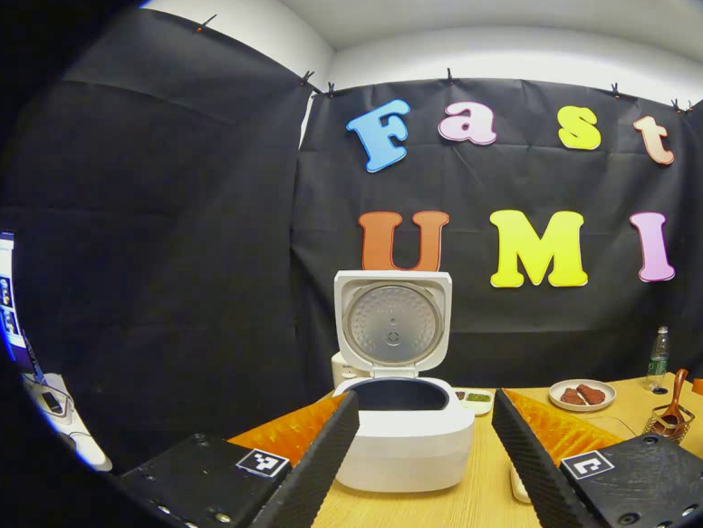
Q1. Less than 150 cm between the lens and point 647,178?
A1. Yep

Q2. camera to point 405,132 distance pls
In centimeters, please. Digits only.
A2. 105.3

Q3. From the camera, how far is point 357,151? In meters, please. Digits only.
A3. 1.131

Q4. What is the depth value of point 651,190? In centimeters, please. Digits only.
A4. 61.9

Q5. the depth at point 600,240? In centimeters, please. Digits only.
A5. 73.0

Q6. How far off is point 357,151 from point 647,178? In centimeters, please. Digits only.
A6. 122.8

